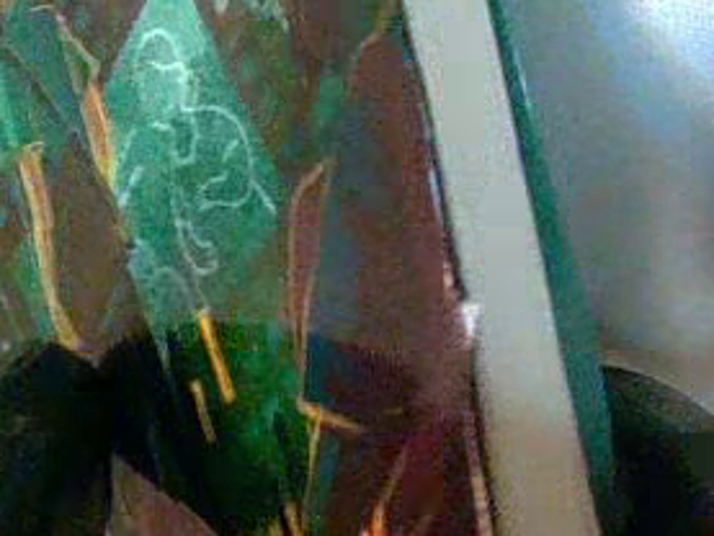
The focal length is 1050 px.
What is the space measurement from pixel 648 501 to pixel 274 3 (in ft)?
0.148

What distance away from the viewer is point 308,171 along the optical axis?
7.6 cm

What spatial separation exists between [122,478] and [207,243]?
0.097 ft

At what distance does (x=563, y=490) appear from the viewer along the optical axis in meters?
0.071

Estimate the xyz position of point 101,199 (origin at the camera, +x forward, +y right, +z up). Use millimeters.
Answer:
(97, -24, 6)

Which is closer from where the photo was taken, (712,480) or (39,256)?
(712,480)

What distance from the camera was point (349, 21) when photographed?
7.2 centimetres

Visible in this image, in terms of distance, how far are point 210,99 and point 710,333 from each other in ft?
0.165

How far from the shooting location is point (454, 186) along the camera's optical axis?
68 mm

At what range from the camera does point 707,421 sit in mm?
79

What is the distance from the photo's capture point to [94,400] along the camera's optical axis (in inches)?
3.56

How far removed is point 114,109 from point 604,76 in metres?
0.043

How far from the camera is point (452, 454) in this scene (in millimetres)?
70

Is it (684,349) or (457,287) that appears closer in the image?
(457,287)

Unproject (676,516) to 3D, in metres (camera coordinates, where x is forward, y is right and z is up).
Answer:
(0.074, 0.022, -0.017)

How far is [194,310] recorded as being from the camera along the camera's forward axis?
89 millimetres

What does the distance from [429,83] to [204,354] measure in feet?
0.108

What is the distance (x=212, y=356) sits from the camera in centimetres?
8.8

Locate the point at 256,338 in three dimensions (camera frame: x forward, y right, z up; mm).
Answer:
(83, -8, -6)

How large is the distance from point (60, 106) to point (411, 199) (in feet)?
0.150
